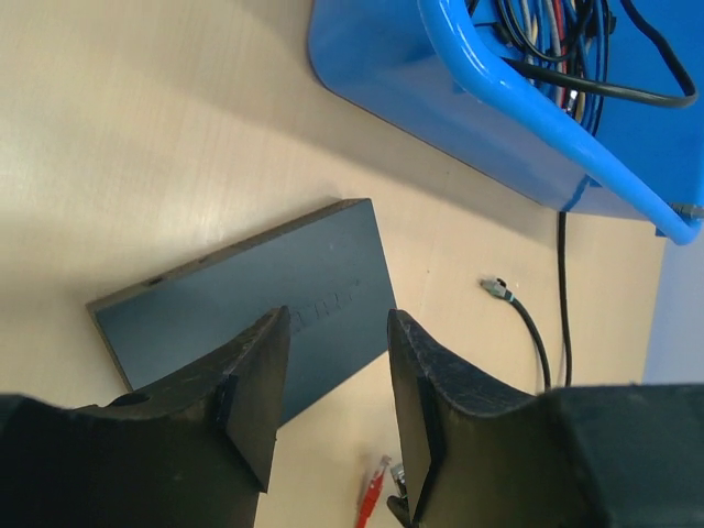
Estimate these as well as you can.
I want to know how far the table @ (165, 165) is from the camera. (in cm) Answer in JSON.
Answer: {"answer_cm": 20.6}
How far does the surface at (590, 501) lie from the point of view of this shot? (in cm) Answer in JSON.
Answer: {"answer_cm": 3.0}
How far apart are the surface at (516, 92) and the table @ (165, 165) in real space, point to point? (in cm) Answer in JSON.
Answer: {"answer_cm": 16.0}
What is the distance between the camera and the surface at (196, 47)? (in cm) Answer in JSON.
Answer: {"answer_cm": 21.0}
